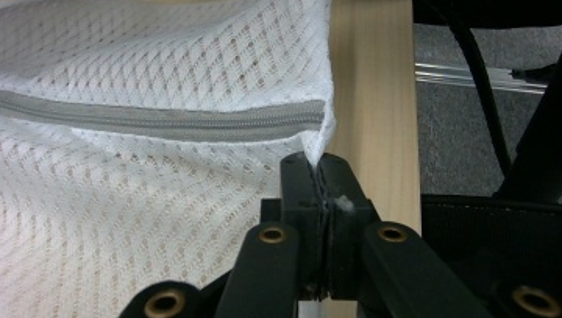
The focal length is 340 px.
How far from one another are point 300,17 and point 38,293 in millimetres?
143

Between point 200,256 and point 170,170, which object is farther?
point 170,170

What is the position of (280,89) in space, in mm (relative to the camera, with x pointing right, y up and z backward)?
(0, 30, -146)

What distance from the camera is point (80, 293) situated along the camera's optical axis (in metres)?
0.111

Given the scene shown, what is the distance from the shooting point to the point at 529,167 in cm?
29.0

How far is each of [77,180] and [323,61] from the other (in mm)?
113

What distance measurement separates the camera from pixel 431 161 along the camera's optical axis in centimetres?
88.5

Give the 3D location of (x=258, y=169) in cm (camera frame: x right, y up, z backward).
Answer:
(-0.9, -0.4, -13.0)

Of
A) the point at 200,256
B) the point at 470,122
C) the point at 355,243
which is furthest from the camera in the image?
the point at 470,122

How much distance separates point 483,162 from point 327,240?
95.3cm

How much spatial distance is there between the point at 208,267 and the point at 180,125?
6.6cm

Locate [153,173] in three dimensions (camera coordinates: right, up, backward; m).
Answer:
(-0.051, -0.006, -0.136)

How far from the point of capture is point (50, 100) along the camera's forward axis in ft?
0.564

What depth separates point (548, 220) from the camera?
0.255m

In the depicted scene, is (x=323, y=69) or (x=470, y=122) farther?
(x=470, y=122)

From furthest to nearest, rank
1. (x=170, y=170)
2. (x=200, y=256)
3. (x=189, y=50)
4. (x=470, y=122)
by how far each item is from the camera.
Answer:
(x=470, y=122)
(x=189, y=50)
(x=170, y=170)
(x=200, y=256)

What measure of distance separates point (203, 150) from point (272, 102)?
1.39 inches

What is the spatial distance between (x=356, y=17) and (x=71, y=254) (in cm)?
19.0

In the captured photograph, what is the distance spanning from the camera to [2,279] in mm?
119

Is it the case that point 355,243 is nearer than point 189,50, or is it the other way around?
point 355,243

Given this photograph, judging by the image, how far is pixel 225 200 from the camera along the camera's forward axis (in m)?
0.124

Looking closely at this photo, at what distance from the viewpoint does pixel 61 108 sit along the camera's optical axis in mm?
168

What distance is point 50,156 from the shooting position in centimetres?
14.5
